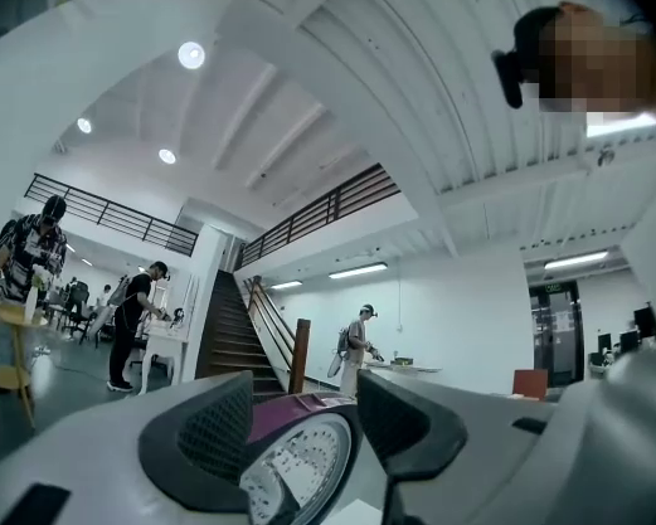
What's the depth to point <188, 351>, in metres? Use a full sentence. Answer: Point <188, 351> has a depth from the camera of 1.517 m.
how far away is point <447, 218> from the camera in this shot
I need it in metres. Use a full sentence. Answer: From where the picture was taken, point <447, 218> is about 2.152 m away.
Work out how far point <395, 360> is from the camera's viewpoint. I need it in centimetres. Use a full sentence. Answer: Point <395, 360> sits 255.7 cm from the camera.
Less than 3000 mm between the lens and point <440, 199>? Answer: yes
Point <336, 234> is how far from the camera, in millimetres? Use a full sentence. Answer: Point <336, 234> lies at roughly 2903 mm from the camera.
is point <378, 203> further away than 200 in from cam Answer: no
